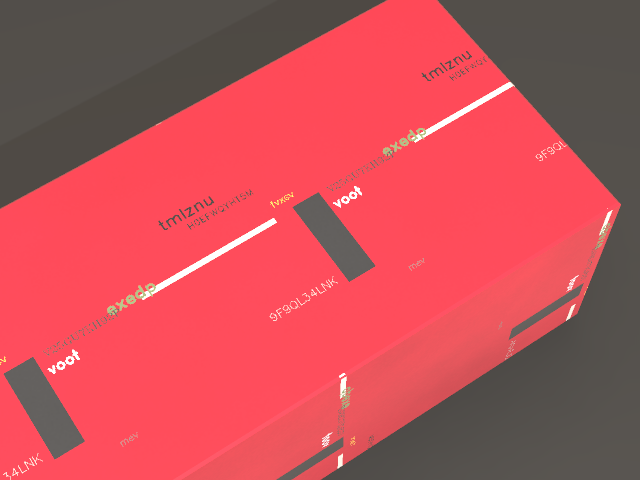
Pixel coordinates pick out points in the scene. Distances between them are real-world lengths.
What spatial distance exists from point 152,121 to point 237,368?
14.0 cm

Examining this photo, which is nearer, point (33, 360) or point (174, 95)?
point (33, 360)

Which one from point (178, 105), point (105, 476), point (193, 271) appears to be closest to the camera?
point (105, 476)

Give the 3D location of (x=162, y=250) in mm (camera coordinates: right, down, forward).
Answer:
(-40, 3, 334)

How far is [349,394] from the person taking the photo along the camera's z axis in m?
0.330

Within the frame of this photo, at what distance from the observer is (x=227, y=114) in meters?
0.354

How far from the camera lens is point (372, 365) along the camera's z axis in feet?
1.061

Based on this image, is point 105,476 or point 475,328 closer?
point 105,476

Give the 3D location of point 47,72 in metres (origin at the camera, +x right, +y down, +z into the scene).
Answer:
(-0.092, -0.057, 0.443)

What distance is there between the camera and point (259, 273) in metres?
0.331

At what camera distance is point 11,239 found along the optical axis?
335 mm

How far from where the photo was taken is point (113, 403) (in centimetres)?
31.4

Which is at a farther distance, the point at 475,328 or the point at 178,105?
the point at 178,105

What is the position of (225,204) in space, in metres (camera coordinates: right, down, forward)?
(-0.024, -0.009, 0.340)

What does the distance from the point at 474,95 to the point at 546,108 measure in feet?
0.284

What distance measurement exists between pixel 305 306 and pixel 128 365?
46mm

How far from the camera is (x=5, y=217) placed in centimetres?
33.8

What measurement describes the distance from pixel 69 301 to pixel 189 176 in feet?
0.151

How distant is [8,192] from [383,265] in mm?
148

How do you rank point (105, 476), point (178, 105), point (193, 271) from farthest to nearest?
point (178, 105), point (193, 271), point (105, 476)

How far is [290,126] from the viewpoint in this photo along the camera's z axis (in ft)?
1.154

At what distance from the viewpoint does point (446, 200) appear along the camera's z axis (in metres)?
0.341

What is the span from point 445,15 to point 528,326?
0.302 feet
